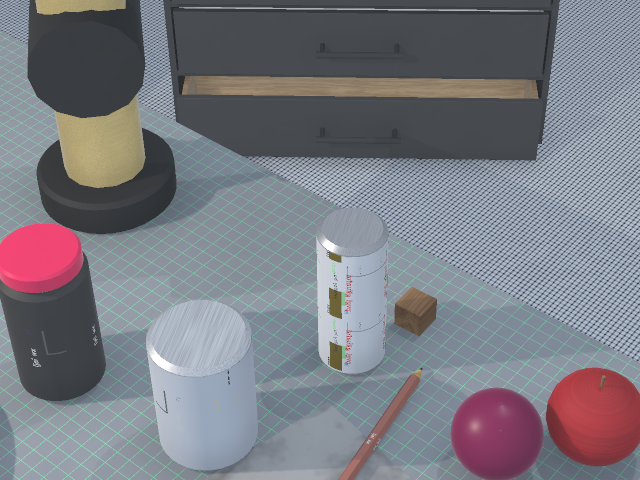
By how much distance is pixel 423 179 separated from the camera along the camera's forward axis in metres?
2.296

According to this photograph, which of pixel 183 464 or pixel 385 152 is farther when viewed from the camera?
pixel 385 152

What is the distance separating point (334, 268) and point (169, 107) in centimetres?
154.5

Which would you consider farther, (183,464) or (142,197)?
(142,197)

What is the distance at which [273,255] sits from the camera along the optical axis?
1.146 meters

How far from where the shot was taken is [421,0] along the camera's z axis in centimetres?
216.2

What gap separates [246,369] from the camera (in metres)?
0.926

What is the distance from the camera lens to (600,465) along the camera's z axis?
954 millimetres

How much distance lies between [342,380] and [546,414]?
0.165 metres

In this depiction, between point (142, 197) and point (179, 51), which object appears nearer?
point (142, 197)

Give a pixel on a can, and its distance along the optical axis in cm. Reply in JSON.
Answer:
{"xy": [203, 384], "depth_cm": 90.6}

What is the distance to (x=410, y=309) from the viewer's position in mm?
1061

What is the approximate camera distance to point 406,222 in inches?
87.15

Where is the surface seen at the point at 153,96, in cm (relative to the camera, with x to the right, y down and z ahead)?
(-31.2, -26.9, 248.6)

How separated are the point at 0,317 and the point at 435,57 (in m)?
1.284

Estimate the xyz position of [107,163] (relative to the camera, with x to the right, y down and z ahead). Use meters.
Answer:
(-0.183, -0.066, 1.146)

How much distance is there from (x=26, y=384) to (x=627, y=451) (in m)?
0.452

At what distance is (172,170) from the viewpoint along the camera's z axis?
3.888 feet
